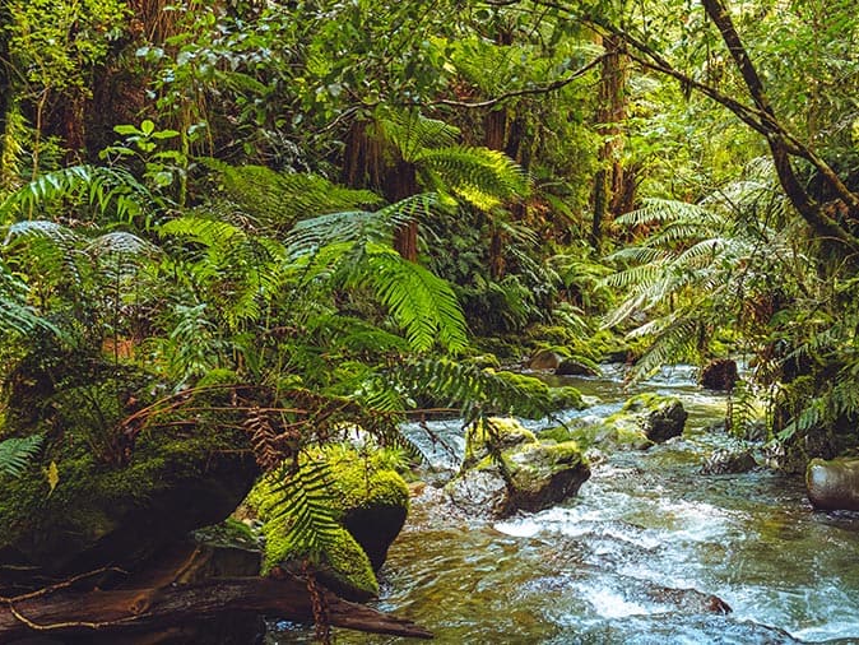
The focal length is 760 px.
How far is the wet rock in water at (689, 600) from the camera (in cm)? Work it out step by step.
Edge pixels: (646, 589), (732, 609)
True span ≈ 38.8 cm
Span in pixels = √((732 − 646)² + (609 − 589)²) = 88 px
Depth = focal length × true span ÷ span in pixels = 760 × 38.8 ÷ 88 = 335.1 cm
